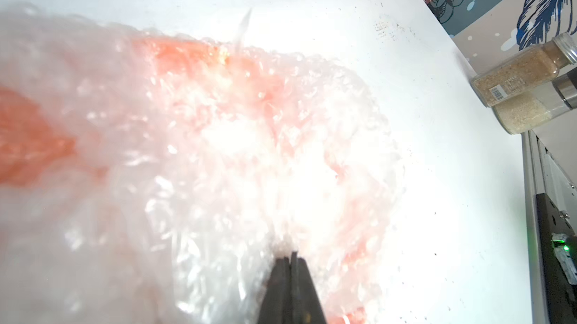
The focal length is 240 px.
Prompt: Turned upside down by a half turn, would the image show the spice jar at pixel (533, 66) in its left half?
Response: Yes.

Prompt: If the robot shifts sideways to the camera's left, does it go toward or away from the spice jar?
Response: Away from.

